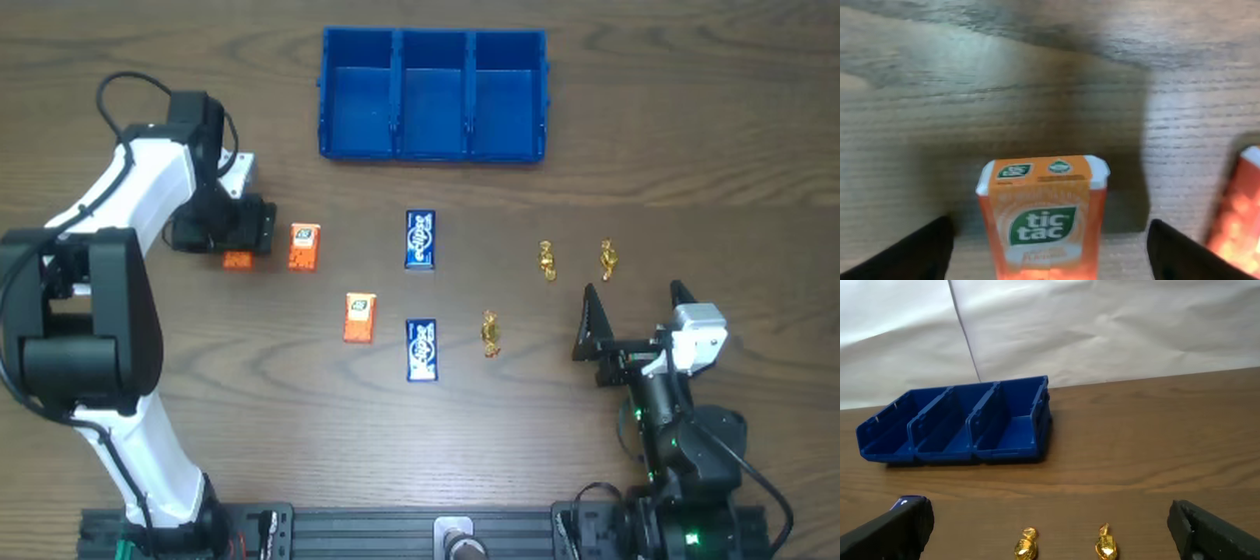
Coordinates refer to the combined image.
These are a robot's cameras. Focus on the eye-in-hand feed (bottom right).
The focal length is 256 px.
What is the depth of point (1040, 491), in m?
0.336
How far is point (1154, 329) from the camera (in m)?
0.522
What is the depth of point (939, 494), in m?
0.361
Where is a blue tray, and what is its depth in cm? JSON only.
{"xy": [1007, 453], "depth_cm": 36.7}
